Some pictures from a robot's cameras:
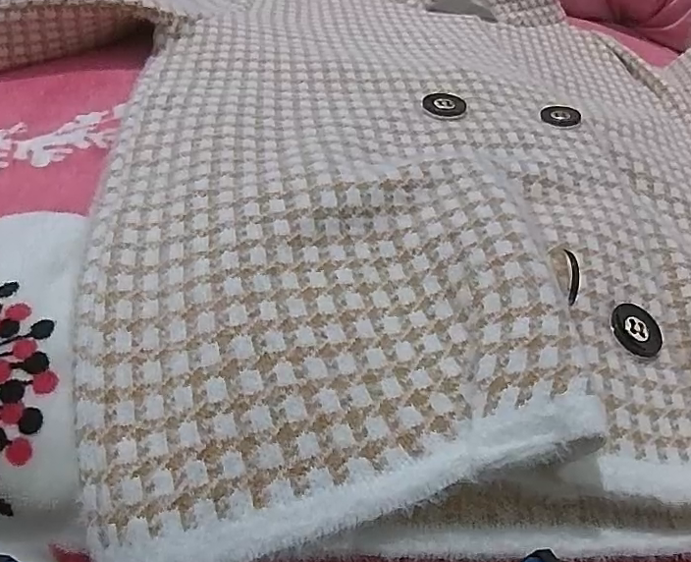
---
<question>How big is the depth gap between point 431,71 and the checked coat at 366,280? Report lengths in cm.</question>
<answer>Roughly 16.6 cm.</answer>
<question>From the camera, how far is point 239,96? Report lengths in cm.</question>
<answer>Roughly 34.3 cm.</answer>
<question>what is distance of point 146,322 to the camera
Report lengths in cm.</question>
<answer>Roughly 21.1 cm.</answer>
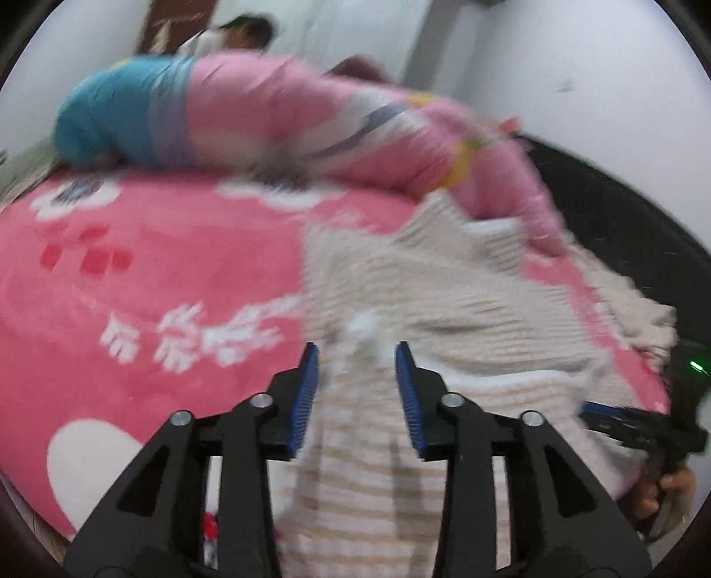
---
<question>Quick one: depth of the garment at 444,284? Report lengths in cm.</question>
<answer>Roughly 27.8 cm.</answer>
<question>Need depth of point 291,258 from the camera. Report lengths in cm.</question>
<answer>Roughly 29.4 cm.</answer>
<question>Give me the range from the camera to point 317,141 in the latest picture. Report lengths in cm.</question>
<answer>Roughly 48.3 cm.</answer>
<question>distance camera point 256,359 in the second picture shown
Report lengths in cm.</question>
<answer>Roughly 18.3 cm.</answer>
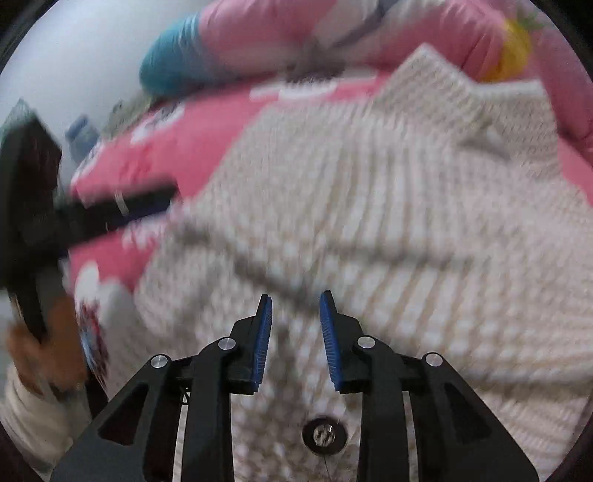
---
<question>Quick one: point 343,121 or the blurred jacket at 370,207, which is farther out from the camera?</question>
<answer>Point 343,121.</answer>
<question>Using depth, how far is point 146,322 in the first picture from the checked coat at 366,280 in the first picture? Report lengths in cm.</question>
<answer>Roughly 8.5 cm.</answer>
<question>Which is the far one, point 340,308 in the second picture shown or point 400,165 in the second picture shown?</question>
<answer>Point 400,165 in the second picture shown.</answer>
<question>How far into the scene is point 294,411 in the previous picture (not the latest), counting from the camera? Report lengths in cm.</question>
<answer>Roughly 7.4 cm.</answer>
